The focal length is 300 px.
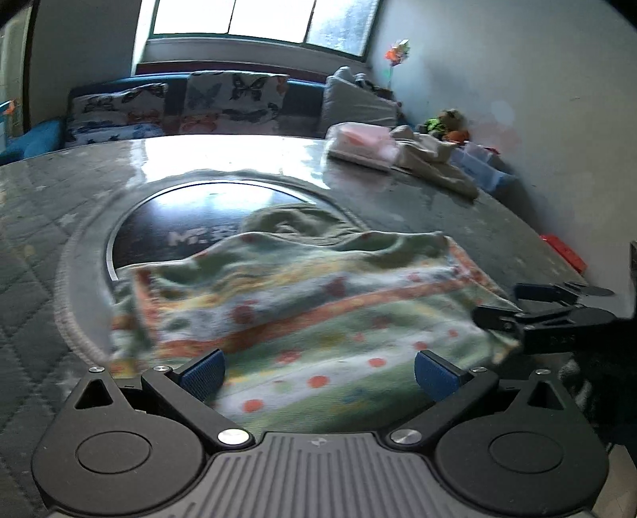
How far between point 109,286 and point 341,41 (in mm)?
3101

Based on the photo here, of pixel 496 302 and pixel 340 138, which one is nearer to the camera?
pixel 496 302

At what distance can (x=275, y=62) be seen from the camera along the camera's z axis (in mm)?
1997

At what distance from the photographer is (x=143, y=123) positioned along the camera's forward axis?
1.253 m

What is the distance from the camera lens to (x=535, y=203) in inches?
53.40

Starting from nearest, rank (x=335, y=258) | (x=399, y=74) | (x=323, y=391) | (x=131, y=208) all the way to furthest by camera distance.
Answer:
(x=323, y=391) < (x=335, y=258) < (x=131, y=208) < (x=399, y=74)

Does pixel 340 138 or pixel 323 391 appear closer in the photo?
pixel 323 391

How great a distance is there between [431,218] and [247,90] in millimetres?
1590

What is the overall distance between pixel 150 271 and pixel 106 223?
12.0 cm

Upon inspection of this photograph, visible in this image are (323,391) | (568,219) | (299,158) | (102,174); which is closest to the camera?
(323,391)

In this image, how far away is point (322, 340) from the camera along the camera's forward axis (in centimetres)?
16.9

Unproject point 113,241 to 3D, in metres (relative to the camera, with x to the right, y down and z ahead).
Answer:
(-0.186, -0.035, 0.218)

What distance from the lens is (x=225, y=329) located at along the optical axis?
0.162 meters

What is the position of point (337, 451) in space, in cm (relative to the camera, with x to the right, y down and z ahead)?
(0.3, 3.6, 5.5)

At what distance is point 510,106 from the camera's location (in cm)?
132.4

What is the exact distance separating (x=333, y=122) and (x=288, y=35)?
1252mm

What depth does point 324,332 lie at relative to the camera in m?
0.174

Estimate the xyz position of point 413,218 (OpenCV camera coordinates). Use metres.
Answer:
(0.123, -0.082, 0.372)

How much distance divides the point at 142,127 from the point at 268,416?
1683 mm

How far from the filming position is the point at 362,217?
337 millimetres

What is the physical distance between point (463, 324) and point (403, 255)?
3.53 inches

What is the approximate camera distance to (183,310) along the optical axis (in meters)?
0.167

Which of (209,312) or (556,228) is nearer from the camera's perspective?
(209,312)
